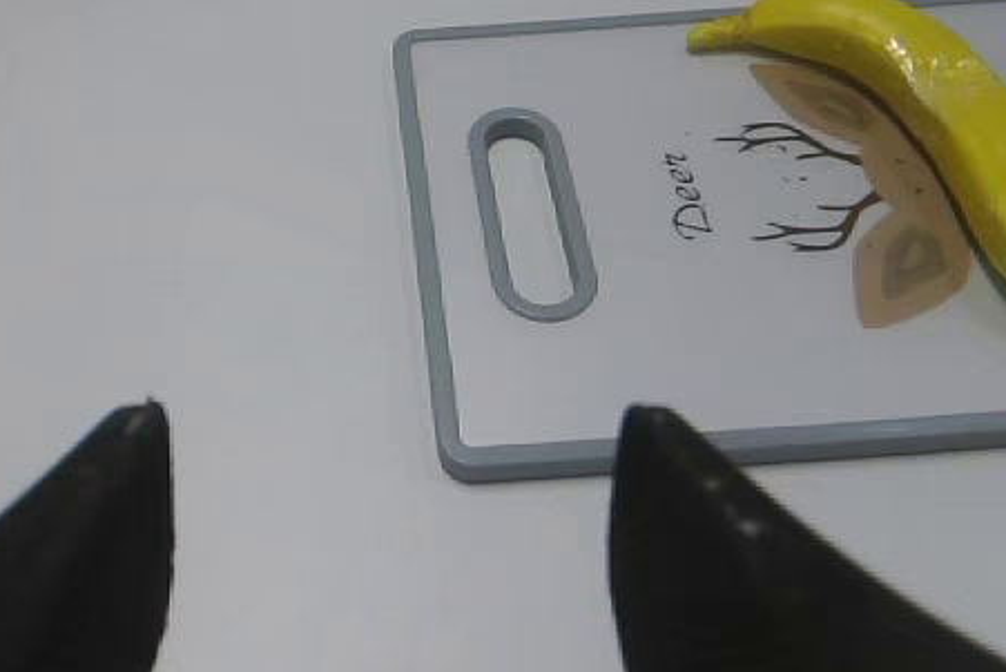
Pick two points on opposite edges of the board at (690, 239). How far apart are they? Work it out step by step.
Actual span ≈ 20.9 cm
Opposite edges: (417, 259), (958, 220)
Span in pixels = sqrt((958 - 417)^2 + (259 - 220)^2) = 542 px
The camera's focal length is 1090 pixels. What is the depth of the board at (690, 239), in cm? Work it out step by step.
Distance from the camera = focal length * actual span / span in pixels = 1090 * 20.9 / 542 = 42.0 cm
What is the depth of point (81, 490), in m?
0.10
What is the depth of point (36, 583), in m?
0.08
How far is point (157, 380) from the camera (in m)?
0.40
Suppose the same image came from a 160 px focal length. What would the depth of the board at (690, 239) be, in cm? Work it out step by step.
Distance from the camera = focal length * actual span / span in pixels = 160 * 20.9 / 542 = 6.2 cm
